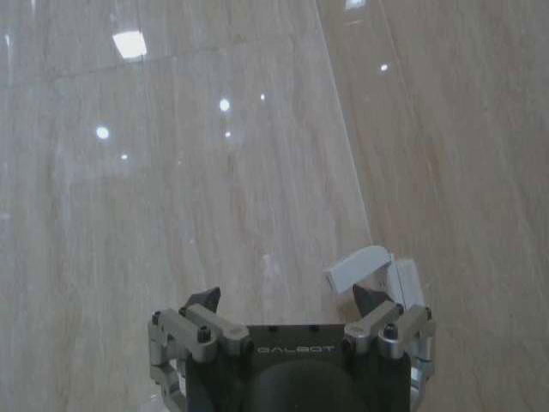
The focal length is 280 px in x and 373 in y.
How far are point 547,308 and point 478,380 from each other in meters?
0.148

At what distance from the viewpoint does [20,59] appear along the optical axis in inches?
26.92

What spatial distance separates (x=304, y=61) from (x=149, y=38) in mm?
408

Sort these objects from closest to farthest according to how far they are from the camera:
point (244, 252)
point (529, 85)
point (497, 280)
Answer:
point (529, 85) → point (497, 280) → point (244, 252)

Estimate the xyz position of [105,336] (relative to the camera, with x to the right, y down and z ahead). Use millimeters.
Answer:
(-354, 198, 572)

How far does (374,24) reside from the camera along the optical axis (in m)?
0.533

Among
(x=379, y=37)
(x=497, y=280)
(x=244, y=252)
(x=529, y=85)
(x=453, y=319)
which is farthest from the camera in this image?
(x=244, y=252)

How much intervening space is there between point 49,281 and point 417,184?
75.4 centimetres

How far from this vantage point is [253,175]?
66.1cm

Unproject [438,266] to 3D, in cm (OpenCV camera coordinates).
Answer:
(27.1, 7.1, 45.6)

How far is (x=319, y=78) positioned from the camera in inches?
28.57

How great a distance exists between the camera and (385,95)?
1.754ft

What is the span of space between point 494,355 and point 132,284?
0.651m

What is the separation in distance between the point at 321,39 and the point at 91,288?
713 millimetres

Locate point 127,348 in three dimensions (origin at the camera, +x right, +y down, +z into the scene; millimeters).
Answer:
(-306, 216, 569)

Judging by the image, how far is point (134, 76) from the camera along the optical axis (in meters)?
0.695

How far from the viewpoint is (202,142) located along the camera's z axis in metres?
0.672

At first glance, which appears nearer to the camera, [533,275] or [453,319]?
[533,275]

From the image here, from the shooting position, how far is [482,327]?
15.46 inches

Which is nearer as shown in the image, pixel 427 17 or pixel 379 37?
pixel 427 17

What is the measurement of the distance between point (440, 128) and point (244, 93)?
1.497ft

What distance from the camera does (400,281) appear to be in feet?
1.130

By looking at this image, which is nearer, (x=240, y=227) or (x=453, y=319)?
(x=453, y=319)
